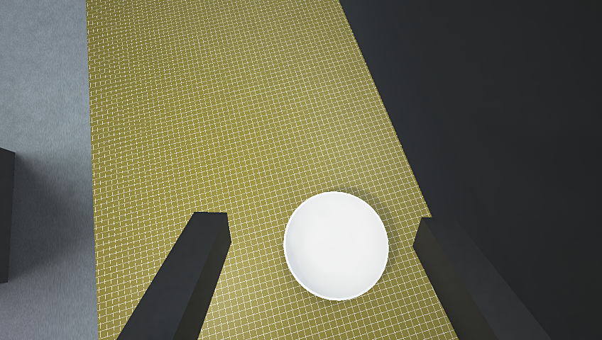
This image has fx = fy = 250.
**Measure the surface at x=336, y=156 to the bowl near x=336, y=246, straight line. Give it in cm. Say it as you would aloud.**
Fifteen centimetres

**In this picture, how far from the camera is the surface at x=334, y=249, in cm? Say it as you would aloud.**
Forty centimetres

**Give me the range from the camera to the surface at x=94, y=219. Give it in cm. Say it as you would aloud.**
Forty-two centimetres

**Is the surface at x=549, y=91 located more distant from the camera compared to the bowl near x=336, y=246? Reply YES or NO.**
YES

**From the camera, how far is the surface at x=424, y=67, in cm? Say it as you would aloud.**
Eighty-seven centimetres

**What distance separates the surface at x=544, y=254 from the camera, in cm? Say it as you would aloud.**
Sixty-two centimetres

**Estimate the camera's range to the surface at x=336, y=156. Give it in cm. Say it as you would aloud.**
Forty-five centimetres

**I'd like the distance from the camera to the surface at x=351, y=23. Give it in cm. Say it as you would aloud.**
One hundred thirty-six centimetres

